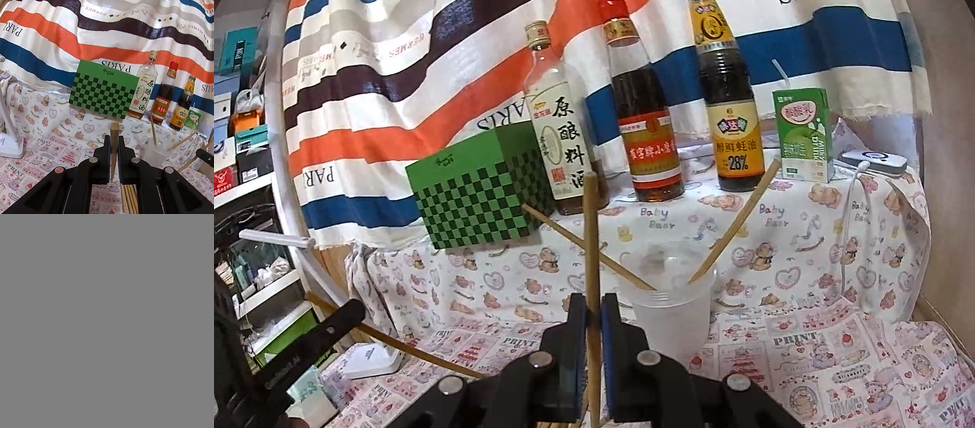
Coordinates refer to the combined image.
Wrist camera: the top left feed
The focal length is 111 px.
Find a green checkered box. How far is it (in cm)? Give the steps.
Position in the image: (104, 94)
Edges: (73, 80), (132, 99)
Apparent size = √((132 - 73)² + (99 - 80)²) = 62 px
Physical size ≈ 17.3 cm
Distance = focal length · physical size / apparent size = 111 · 17.3 / 62 = 31.0 cm
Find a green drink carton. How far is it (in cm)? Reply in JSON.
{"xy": [192, 121], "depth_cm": 40.9}
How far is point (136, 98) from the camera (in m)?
0.367
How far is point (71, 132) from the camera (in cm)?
34.5
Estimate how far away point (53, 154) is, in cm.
26.3
